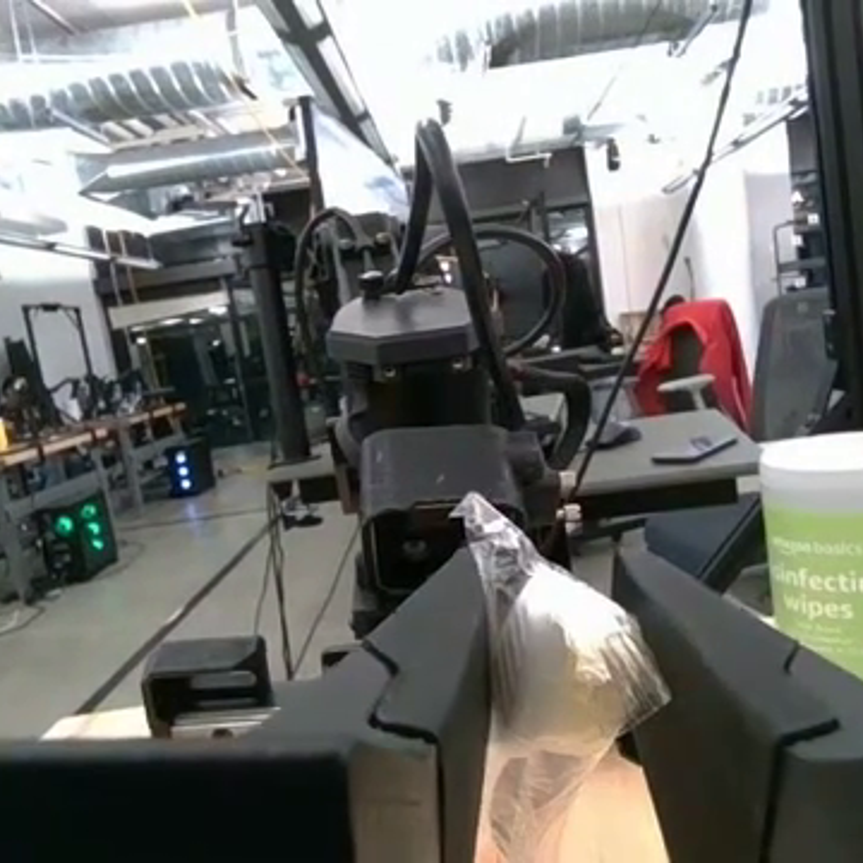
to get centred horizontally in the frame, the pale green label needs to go left.
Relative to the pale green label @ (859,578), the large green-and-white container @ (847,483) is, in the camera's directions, 10 mm left, 59 mm up and 5 mm back.
